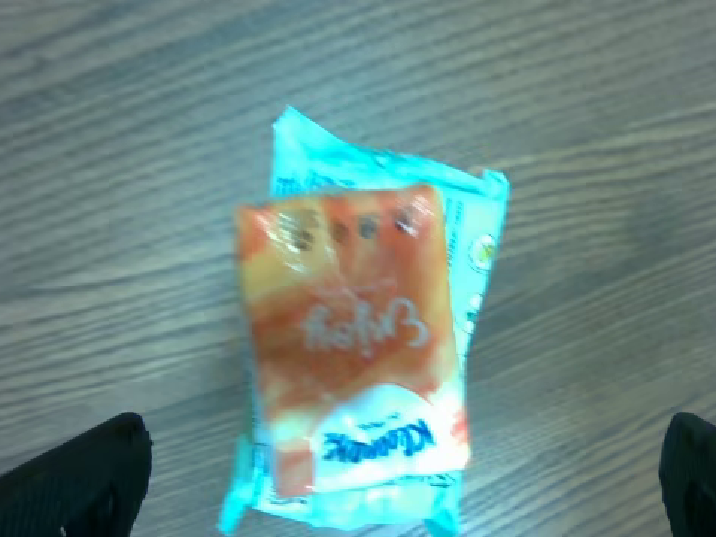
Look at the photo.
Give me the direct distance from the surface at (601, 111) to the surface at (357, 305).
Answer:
0.220 meters.
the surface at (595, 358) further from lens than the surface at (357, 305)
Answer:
Yes.
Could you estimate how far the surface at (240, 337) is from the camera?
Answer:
0.246 meters.
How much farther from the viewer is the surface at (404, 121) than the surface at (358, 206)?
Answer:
0.134 meters.
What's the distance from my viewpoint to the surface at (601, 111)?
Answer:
0.260 meters.
